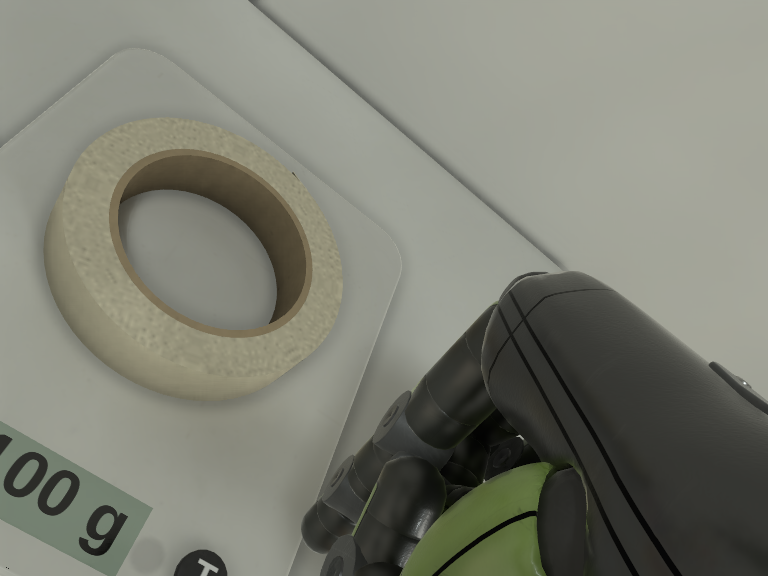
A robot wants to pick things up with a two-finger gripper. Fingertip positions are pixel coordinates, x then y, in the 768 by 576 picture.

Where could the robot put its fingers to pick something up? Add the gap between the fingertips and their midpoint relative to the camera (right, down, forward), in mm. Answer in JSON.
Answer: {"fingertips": [[56, 147], [148, 221]], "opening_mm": 42, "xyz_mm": [-108, -40, 260]}

